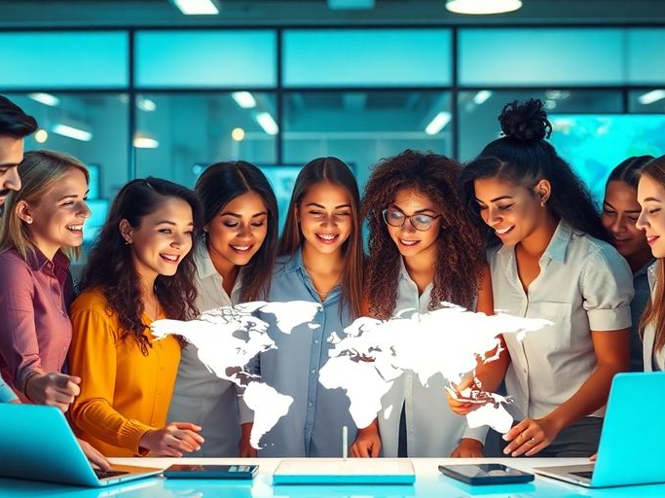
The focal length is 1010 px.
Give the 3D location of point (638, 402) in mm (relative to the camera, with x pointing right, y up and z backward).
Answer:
(610, -306, -1994)

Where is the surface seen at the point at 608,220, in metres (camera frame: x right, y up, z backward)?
(0.84, 0.09, -3.06)

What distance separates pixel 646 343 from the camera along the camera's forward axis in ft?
8.56

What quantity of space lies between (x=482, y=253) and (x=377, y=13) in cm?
528

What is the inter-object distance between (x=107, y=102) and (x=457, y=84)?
2.80 meters

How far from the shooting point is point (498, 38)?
25.6ft

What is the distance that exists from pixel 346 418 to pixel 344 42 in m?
5.39

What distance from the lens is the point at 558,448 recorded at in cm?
288

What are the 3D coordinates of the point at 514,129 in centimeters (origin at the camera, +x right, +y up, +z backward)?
(52, 34, -284)

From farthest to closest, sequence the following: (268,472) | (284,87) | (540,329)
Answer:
(284,87)
(540,329)
(268,472)

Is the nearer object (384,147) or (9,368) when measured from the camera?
(9,368)

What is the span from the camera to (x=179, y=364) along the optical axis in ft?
9.33

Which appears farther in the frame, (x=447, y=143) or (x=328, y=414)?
(x=447, y=143)

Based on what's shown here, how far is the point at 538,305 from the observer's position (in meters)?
2.77

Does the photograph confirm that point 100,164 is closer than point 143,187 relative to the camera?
No

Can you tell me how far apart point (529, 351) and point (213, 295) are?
92 cm

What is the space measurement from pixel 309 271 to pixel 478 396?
2.12ft

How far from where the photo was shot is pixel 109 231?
2.77 m

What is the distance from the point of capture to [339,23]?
7.82 metres

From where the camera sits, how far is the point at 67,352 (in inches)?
104

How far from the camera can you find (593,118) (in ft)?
20.5

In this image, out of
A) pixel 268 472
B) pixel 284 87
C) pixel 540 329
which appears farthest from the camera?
pixel 284 87

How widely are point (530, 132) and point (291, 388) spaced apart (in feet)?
3.23
